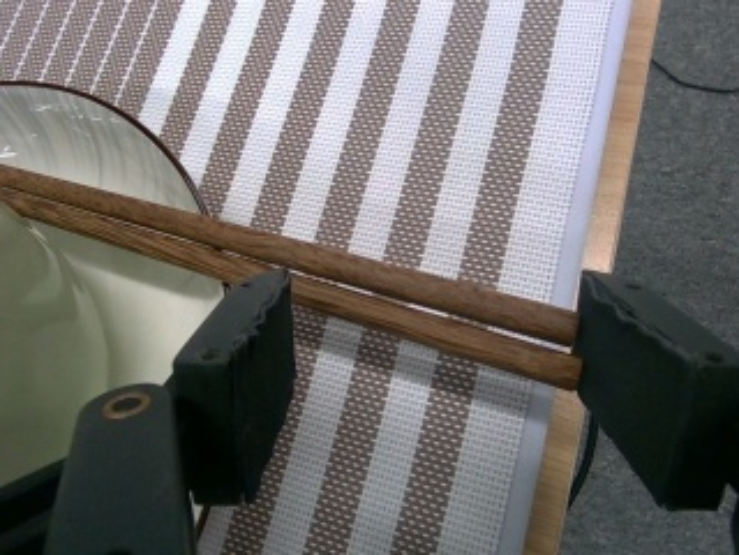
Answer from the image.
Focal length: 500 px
**Question:** Would you say the surface at 428,412 sits under 18 cm away from the camera? Answer yes or no.
**Answer:** Yes

**Question:** Estimate the camera's range to the surface at 375,313. No need to be exact.
**Answer:** It's roughly 10 cm from the lens.

**Question:** So how far is the surface at 375,313 from the surface at 590,387? No need to be exact.
**Answer:** Just about 4 cm.

**Question:** Work out how far the surface at 386,533 is from the camera's viewpoint. No need to be exact.
**Answer:** Somewhere near 13 cm.

**Question:** Compute the norm of the vector from the surface at 352,528 to the surface at 428,412. No need to be exact.
**Answer:** About 4 cm, straight-line.

